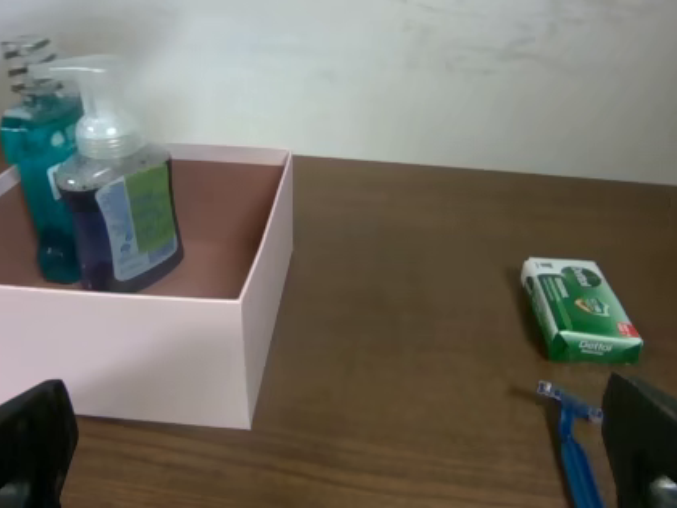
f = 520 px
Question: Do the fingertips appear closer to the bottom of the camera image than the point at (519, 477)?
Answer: No.

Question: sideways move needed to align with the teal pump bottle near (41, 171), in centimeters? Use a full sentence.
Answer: Measured left/right from the fingertips, the teal pump bottle near (41, 171) sits 19.3 cm to the left.

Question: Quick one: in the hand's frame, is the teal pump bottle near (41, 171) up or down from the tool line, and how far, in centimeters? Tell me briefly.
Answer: Shift 4.6 cm down.

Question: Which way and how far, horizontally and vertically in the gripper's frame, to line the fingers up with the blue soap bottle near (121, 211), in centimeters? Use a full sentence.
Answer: Move the gripper 13.6 cm to the left and 6.8 cm down.

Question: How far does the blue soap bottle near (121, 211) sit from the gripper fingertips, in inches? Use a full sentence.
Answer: From the fingertips, the distance to the blue soap bottle near (121, 211) comes to 11.2 in.

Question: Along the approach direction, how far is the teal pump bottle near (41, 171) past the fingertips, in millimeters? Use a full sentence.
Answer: For the fingertips to be even with the teal pump bottle near (41, 171), the arm must advance 258 mm.

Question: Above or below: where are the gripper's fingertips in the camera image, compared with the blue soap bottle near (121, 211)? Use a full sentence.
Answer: The gripper's fingertips appear below the blue soap bottle near (121, 211) in the camera image.

